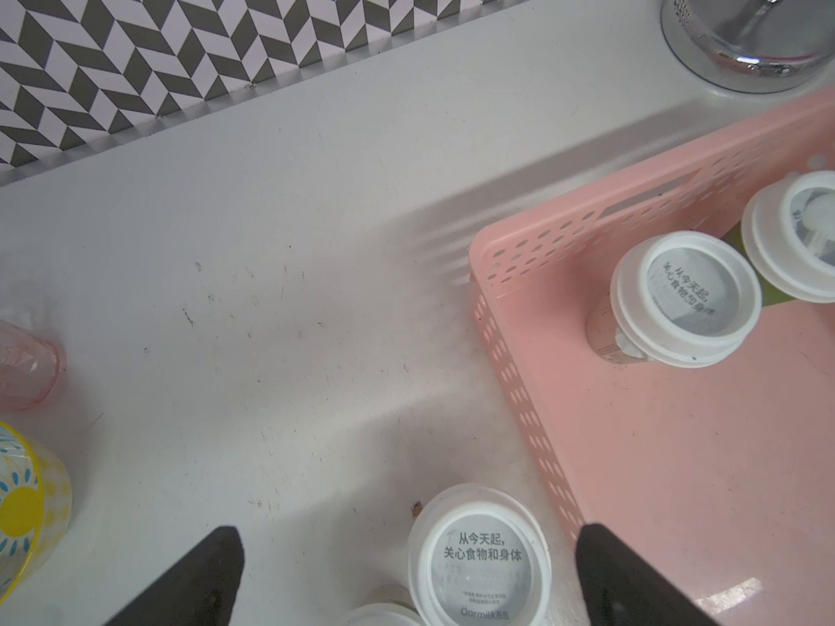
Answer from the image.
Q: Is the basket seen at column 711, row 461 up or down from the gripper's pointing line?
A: down
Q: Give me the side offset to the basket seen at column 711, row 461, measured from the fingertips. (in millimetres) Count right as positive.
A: 225
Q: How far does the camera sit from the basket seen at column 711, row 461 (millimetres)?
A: 240
